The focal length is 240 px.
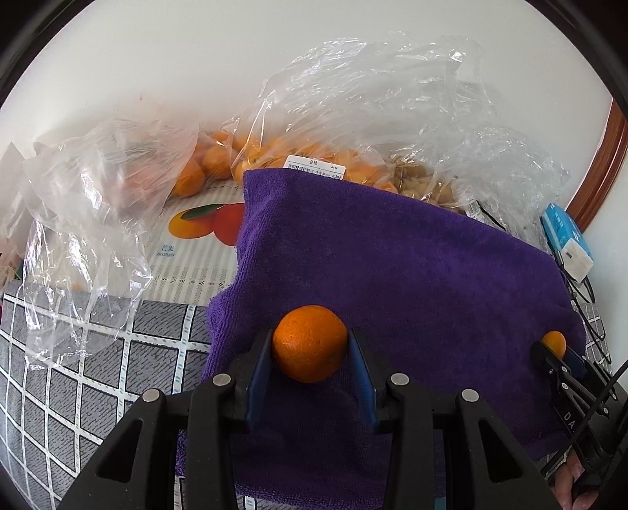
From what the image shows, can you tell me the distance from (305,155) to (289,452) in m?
0.233

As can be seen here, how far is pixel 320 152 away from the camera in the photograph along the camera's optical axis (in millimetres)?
211

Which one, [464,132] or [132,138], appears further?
[464,132]

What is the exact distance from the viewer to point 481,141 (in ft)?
0.666

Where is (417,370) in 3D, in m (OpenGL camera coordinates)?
(0.069, -0.062, -0.134)

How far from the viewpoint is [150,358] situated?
4.61 inches

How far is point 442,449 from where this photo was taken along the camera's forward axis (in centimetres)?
10.3

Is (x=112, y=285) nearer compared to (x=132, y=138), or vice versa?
(x=112, y=285)

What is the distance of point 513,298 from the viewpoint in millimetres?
179

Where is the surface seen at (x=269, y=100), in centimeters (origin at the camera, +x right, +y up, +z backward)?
(-4.0, 17.2, -19.3)

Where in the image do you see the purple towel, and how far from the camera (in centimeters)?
(393,255), 18.7 centimeters

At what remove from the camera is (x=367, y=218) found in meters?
0.187

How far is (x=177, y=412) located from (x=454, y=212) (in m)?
0.255

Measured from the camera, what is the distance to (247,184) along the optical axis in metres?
0.178

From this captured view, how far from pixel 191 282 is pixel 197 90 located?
0.246 metres

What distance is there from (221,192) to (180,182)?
0.045 m

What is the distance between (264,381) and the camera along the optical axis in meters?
0.088

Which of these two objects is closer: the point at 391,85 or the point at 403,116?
the point at 391,85
